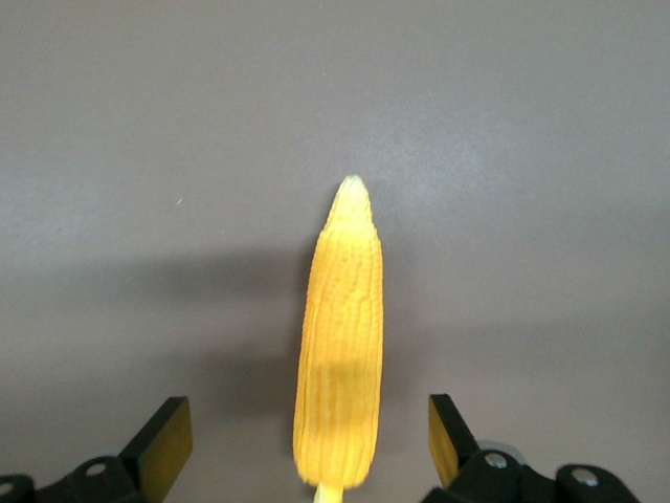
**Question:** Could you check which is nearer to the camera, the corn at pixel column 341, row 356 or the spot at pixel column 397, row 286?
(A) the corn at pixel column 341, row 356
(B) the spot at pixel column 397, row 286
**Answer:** (A) the corn at pixel column 341, row 356

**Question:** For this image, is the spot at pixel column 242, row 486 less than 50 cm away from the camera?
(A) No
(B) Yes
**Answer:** (B) Yes

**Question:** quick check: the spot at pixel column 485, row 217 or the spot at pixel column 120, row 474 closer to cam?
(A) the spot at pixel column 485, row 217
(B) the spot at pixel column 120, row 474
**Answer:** (B) the spot at pixel column 120, row 474

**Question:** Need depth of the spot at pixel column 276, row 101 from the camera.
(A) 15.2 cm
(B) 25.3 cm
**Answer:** (B) 25.3 cm

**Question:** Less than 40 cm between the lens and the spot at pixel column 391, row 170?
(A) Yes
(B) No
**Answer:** (A) Yes

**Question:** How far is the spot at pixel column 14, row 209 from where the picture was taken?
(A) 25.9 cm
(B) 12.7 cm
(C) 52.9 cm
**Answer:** (A) 25.9 cm

